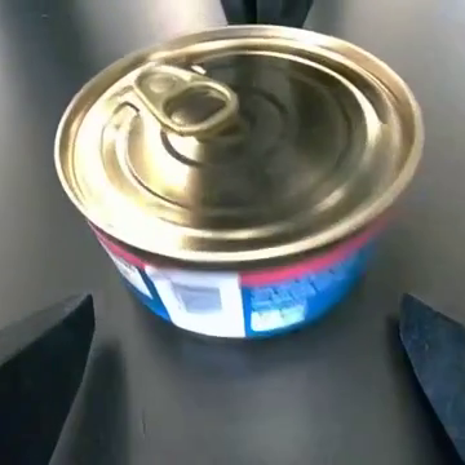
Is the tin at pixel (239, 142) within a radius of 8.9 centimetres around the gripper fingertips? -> yes
